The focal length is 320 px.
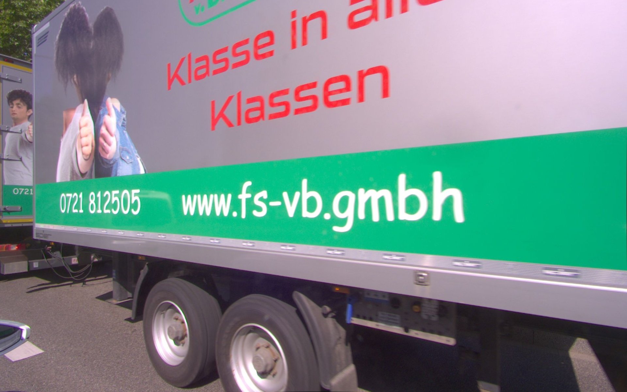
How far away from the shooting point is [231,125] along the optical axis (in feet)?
7.03

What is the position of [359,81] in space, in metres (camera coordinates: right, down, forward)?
(0.21, -0.54, 1.50)

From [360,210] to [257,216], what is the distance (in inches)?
26.9

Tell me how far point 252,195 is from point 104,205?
5222 mm

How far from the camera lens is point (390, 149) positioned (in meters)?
1.41

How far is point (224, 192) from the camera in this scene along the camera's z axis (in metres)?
2.18

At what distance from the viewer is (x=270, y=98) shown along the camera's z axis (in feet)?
6.49

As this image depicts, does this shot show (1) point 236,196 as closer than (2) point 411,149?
No

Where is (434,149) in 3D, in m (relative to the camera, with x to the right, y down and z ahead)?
(0.58, -0.24, 1.53)

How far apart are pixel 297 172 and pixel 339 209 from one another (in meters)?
0.37

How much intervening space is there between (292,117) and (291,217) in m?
0.55

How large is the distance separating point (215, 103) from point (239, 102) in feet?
0.94

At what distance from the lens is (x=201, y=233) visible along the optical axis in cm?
230

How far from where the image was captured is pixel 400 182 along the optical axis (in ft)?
5.02

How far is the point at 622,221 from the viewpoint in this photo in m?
1.02

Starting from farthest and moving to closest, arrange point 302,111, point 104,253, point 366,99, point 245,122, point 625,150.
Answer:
point 104,253 → point 245,122 → point 302,111 → point 366,99 → point 625,150

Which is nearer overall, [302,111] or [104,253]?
[302,111]

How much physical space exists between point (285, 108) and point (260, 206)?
1.95 ft

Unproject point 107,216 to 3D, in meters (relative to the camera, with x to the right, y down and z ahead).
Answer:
(-3.80, 0.25, 5.90)

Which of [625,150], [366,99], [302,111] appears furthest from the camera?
[302,111]

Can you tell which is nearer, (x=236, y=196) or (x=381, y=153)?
(x=381, y=153)

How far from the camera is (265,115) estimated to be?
77.6 inches

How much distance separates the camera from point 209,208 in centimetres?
224
